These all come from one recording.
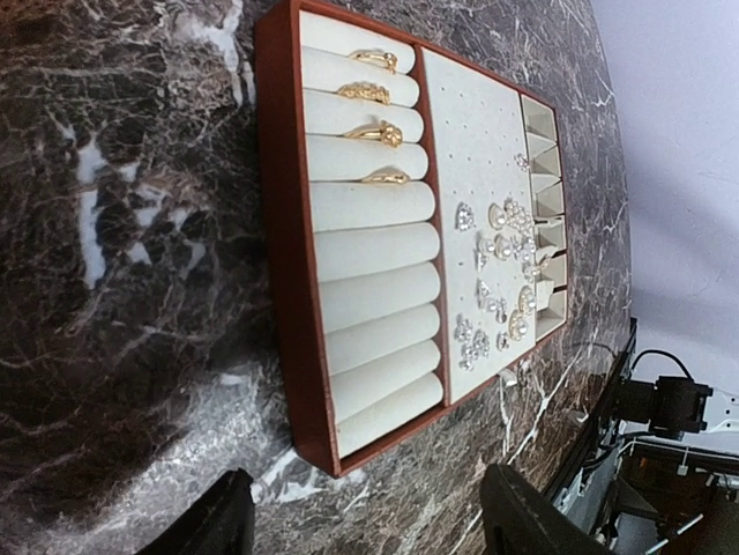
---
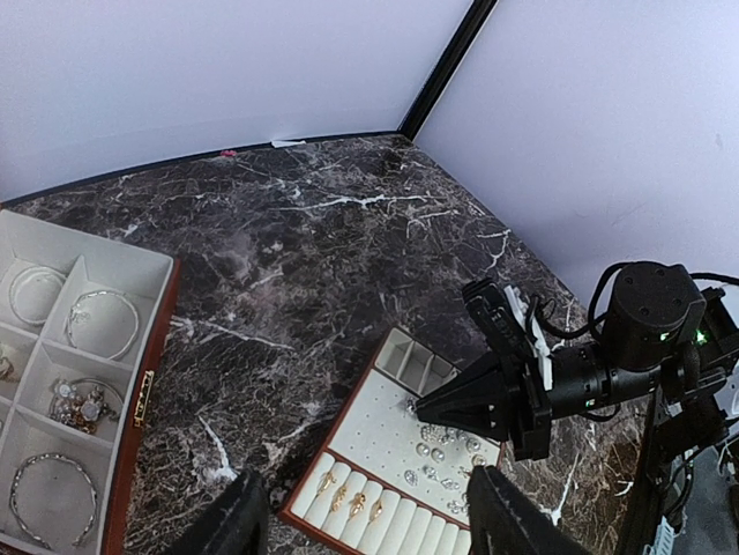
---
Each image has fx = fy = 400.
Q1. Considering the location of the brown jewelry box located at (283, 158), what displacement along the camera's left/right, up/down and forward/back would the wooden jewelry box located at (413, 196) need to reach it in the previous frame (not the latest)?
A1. left 4.1 cm, up 0.5 cm, back 2.9 cm

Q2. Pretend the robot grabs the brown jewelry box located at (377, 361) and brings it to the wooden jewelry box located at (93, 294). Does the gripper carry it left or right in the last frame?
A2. left

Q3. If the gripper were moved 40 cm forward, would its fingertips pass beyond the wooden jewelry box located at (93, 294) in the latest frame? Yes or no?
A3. yes

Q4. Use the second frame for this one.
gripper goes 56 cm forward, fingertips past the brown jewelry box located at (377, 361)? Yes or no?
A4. yes

